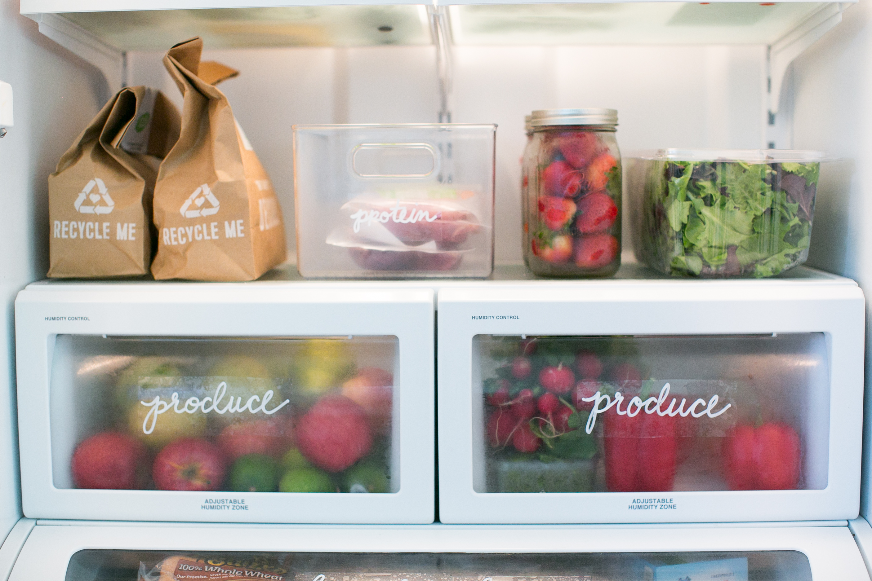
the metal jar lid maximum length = 86 mm.
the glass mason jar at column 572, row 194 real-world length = 172 mm.
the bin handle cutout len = 99 mm.
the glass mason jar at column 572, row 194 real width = 100 mm.
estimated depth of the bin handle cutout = 964 mm.
